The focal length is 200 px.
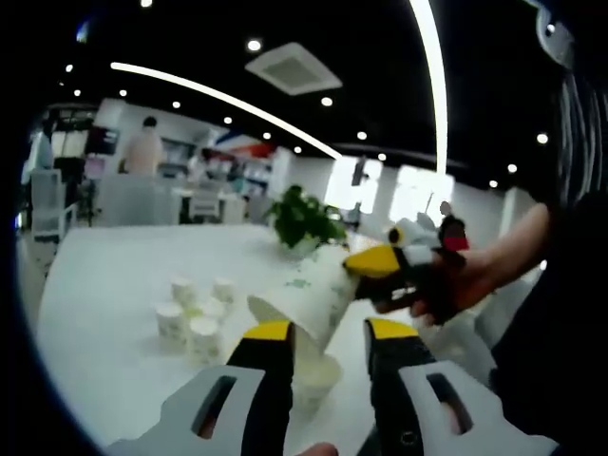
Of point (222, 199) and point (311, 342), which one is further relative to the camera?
point (222, 199)

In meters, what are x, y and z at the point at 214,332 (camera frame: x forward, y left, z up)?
(0.245, 0.167, -0.147)

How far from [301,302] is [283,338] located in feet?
0.12

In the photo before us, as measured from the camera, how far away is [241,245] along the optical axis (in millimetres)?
911

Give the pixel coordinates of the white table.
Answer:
[104, 275]

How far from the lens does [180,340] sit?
0.24 meters

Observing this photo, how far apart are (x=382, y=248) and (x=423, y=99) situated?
330.0 centimetres

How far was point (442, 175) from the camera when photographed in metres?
4.78

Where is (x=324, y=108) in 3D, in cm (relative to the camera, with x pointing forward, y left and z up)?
(366.0, 2.4, 261.6)

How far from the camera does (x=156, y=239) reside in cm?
65.3

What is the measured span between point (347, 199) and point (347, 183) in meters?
0.47

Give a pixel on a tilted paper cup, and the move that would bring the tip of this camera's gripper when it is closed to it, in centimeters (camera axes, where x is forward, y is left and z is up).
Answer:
(305,296), offset (0.5, 1.1, 0.9)

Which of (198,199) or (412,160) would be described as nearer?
(198,199)

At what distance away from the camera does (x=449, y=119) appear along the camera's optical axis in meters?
2.55

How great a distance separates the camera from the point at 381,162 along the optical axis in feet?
18.32

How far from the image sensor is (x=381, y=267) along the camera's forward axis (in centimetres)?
16.4

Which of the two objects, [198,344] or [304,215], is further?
[304,215]

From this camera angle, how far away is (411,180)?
5.18 m

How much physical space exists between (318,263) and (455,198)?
5767 mm
